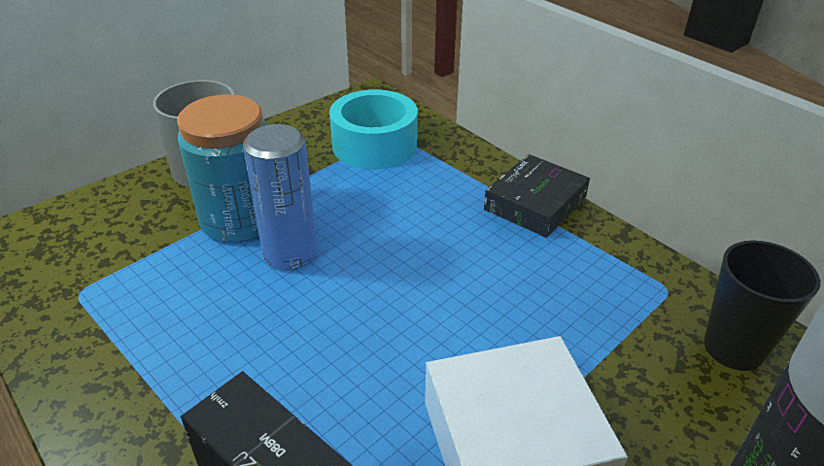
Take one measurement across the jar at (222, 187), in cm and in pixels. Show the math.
True span ≈ 14.0 cm
Edges: (222, 95), (222, 240)
Span in the image = 240 − 95 = 145 px
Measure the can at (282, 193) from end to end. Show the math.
True span ≈ 13.8 cm
Edges: (270, 124), (296, 268)
Span in the image = √((296 − 270)² + (268 − 124)²) = 146 px
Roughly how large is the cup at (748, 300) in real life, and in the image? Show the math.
True span ≈ 10.5 cm
Edges: (708, 352), (789, 249)
Span in the image = √((789 − 708)² + (352 − 249)²) = 131 px
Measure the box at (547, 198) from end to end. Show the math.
True span ≈ 8.2 cm
Edges: (501, 177), (573, 210)
Span in the image = √((573 − 501)² + (210 − 177)²) = 79 px
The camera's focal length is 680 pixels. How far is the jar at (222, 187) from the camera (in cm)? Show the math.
Depth = focal length × true span ÷ span in the image = 680 × 14.0 ÷ 145 = 65.7 cm
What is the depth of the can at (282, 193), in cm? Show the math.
Depth = focal length × true span ÷ span in the image = 680 × 13.8 ÷ 146 = 64.3 cm
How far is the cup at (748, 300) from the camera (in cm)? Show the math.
Depth = focal length × true span ÷ span in the image = 680 × 10.5 ÷ 131 = 54.5 cm
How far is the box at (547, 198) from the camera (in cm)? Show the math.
Depth = focal length × true span ÷ span in the image = 680 × 8.2 ÷ 79 = 70.6 cm
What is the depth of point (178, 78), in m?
0.857
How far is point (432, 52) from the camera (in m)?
3.170
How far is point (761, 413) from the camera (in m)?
0.403
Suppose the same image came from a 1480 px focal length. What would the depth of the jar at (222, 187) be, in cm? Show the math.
Depth = focal length × true span ÷ span in the image = 1480 × 14.0 ÷ 145 = 142.9 cm
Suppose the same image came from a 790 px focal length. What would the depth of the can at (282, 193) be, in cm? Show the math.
Depth = focal length × true span ÷ span in the image = 790 × 13.8 ÷ 146 = 74.7 cm
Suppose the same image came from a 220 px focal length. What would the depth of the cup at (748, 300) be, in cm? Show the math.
Depth = focal length × true span ÷ span in the image = 220 × 10.5 ÷ 131 = 17.6 cm
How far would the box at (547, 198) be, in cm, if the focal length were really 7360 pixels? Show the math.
Depth = focal length × true span ÷ span in the image = 7360 × 8.2 ÷ 79 = 763.9 cm
